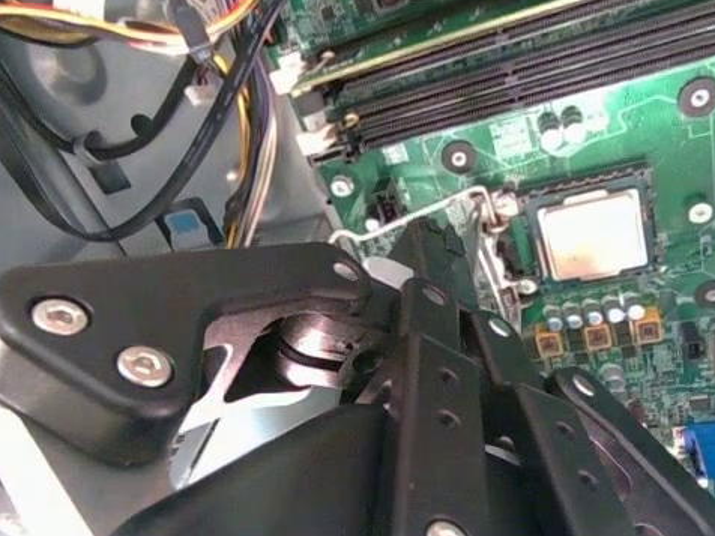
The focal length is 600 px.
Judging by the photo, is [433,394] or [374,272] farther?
[374,272]

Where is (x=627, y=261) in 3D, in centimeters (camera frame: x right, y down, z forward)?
(9.5, -0.2, 20.6)

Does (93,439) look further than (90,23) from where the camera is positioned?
No

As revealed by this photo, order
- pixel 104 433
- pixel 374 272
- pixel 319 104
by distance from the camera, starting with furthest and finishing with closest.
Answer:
pixel 319 104, pixel 374 272, pixel 104 433

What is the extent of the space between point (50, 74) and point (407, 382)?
0.21m

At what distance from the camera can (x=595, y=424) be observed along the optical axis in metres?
0.11

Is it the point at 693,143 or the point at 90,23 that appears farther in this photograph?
the point at 693,143

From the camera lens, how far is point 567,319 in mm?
224

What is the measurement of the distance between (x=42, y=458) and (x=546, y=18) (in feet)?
0.54

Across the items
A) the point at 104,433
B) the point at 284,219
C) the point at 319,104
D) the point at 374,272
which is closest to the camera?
the point at 104,433

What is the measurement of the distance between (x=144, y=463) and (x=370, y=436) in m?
0.03

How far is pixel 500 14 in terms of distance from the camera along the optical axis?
0.15 metres

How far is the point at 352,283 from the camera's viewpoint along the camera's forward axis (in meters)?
0.11

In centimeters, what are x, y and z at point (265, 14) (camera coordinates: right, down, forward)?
(-2.7, -7.4, 17.7)

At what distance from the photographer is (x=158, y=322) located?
0.08 metres

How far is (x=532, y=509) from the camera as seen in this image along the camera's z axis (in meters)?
0.08

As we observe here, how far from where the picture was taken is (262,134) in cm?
20.7

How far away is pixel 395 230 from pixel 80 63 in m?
0.14

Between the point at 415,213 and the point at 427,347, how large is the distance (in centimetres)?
12.0

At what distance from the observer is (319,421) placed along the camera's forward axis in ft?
0.27

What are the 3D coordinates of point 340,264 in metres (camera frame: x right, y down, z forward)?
(-0.003, 0.000, 0.117)

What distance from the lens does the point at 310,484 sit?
0.232ft

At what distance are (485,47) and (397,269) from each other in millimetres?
84
